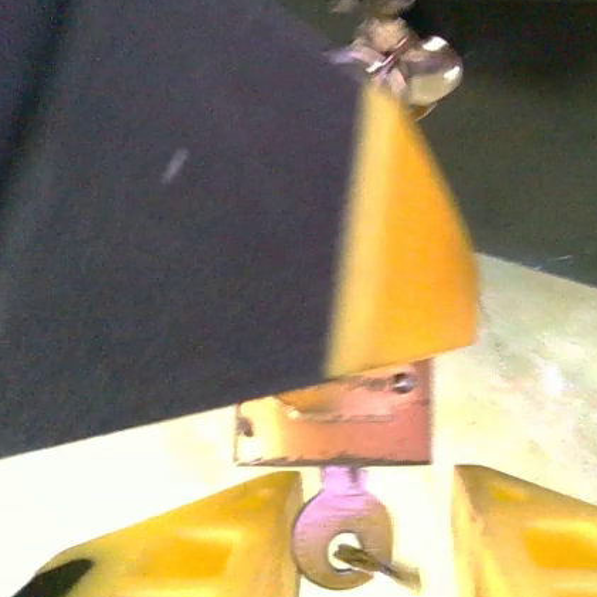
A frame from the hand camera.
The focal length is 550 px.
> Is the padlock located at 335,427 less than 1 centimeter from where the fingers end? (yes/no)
no
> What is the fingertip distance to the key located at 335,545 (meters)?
~0.014 meters
